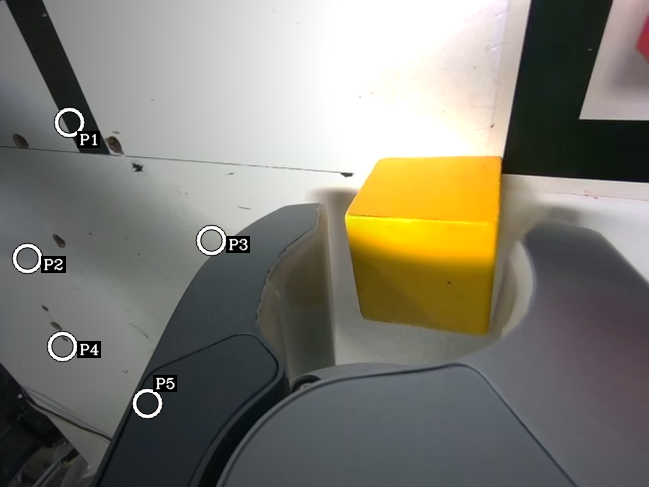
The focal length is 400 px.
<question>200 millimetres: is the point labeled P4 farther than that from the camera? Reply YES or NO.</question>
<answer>YES</answer>
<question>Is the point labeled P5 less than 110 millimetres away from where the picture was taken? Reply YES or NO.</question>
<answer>YES</answer>
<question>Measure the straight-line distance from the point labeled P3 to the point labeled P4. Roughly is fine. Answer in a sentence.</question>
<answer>The distance from the point labeled P3 to the point labeled P4 is 246 millimetres.</answer>
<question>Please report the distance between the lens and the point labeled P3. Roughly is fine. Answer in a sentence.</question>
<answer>The point labeled P3 lies at roughly 196 millimetres from the camera.</answer>
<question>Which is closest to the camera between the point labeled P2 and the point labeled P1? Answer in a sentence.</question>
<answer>The nearer to the camera, of the point labeled P2 and the point labeled P1, is the point labeled P1.</answer>
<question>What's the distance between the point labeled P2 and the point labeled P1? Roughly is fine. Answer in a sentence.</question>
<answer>In the real scene, the point labeled P2 and the point labeled P1 are separated by 143 millimetres, point to point.</answer>
